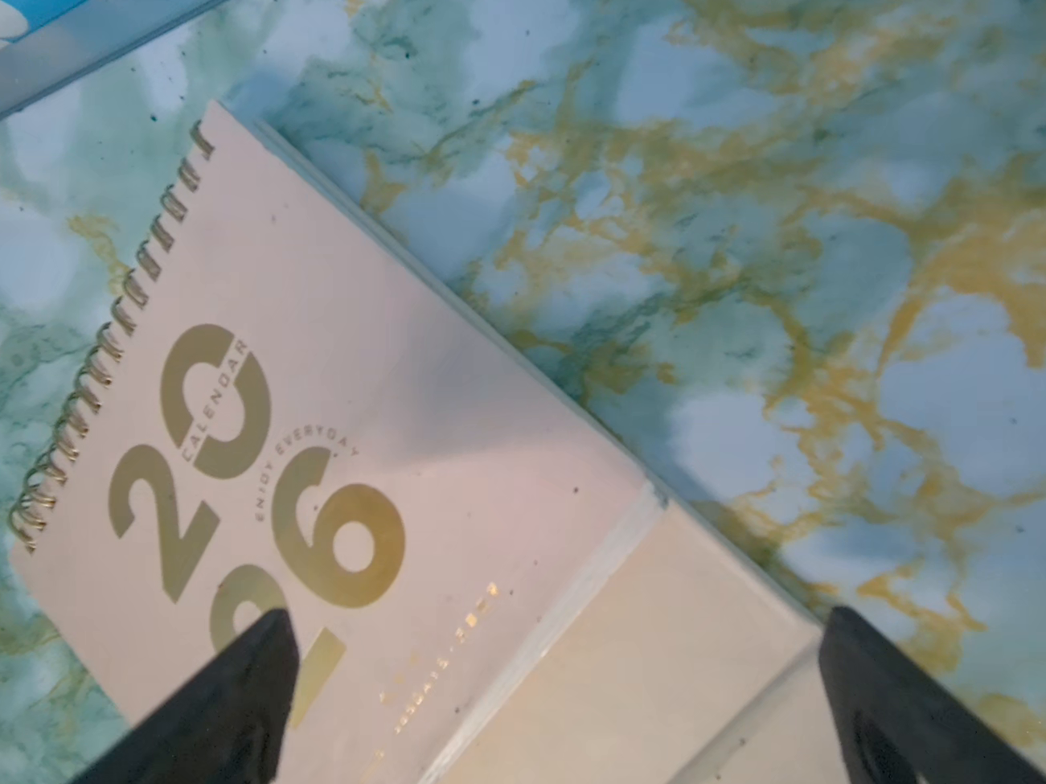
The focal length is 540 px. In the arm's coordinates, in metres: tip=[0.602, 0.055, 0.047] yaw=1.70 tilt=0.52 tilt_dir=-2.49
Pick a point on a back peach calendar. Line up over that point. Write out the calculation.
Back peach calendar: pixel (327, 445)
Spot straight below the gripper: (569, 592)
Error right in the image ≈ -0.059 m
Error up in the image ≈ 0.025 m
Image right, in the arm's axes = (cos(yaw), sin(yaw)) = (cos(1.70), sin(1.70)) = (-0.129, 0.992)
Image up, in the arm's axes = (-sin(yaw), cos(yaw)) = (-0.992, -0.129)
Move = error right * image right + error up * image up = -0.059 * (-0.129, 0.992) + 0.025 * (-0.992, -0.129) = (-0.017, -0.062) m
New position = tip + move = (0.602, 0.055) + (-0.017, -0.062) = (0.585, -0.007) m
Distance to move = sqrt((-0.017)^2 + (-0.062)^2) = 0.064 m
Lined up to begin with (within 0.02 m)? 0.064 >= 0.02, so no
